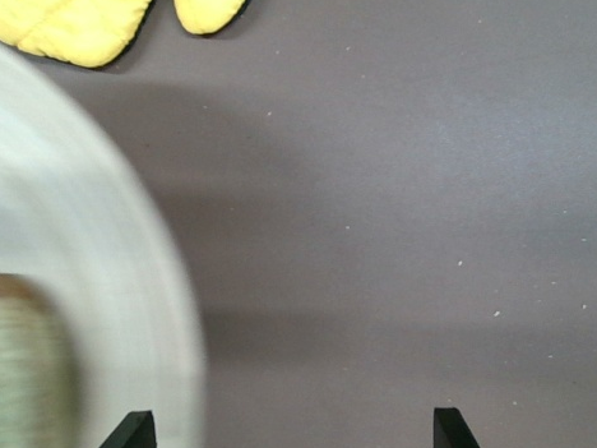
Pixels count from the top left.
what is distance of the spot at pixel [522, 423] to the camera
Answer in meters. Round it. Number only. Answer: 0.32
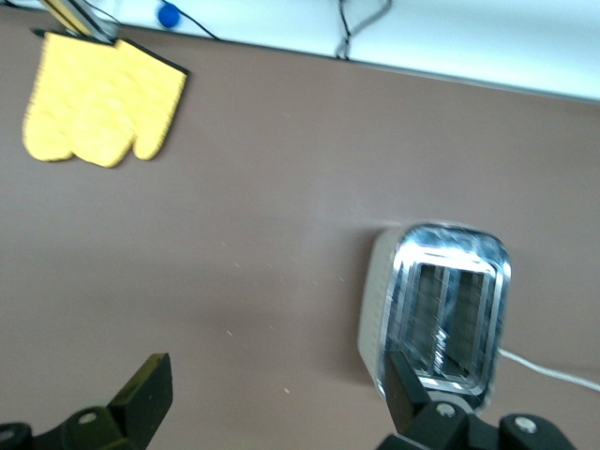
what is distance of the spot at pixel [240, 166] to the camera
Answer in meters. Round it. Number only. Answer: 0.65
